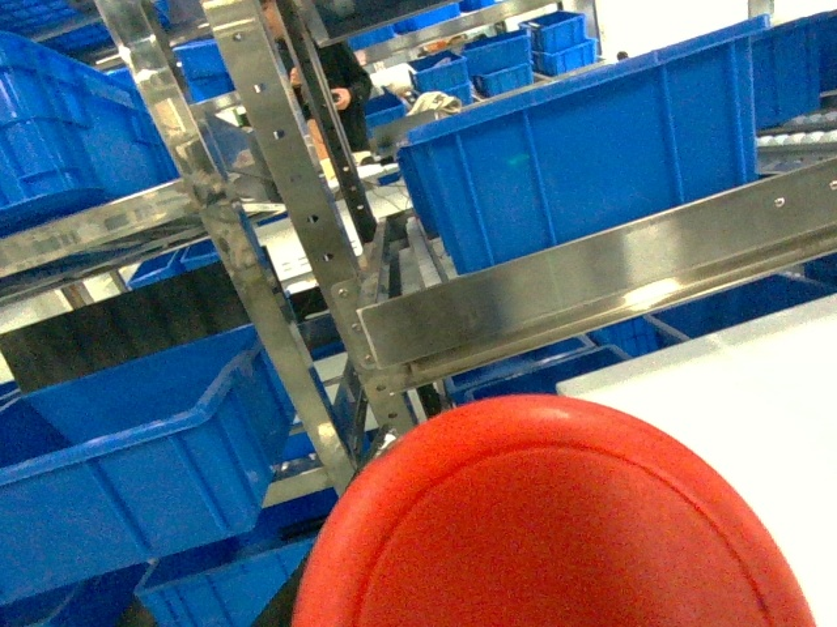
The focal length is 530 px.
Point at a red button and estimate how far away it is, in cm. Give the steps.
Position in the image: (564, 523)
Edges: (332, 510), (751, 510)
Apparent span = 751 - 332 = 419 px
Real span ≈ 7.0 cm
Distance = focal length × real span / apparent span = 530 × 7.0 / 419 = 8.9 cm
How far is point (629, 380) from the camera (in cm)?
59.7
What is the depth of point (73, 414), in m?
0.89
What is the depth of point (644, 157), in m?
0.51
